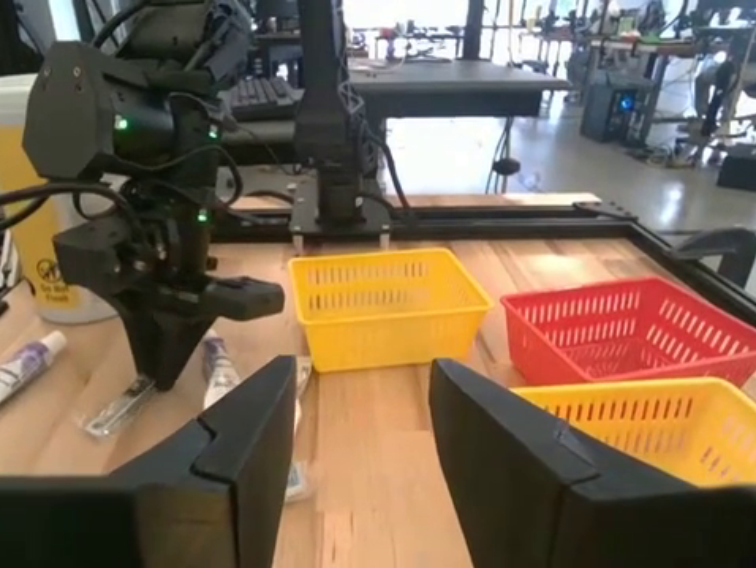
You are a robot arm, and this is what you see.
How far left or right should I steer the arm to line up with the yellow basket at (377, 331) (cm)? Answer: Right 3.0 centimeters
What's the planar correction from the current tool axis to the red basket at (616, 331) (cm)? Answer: Right 23.5 centimeters, then down 13.0 centimeters
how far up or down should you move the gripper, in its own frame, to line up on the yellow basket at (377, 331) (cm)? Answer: Down 11.4 centimeters
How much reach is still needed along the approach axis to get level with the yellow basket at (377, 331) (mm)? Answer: Around 262 millimeters
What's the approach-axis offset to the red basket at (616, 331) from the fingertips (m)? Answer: Around 0.295 meters
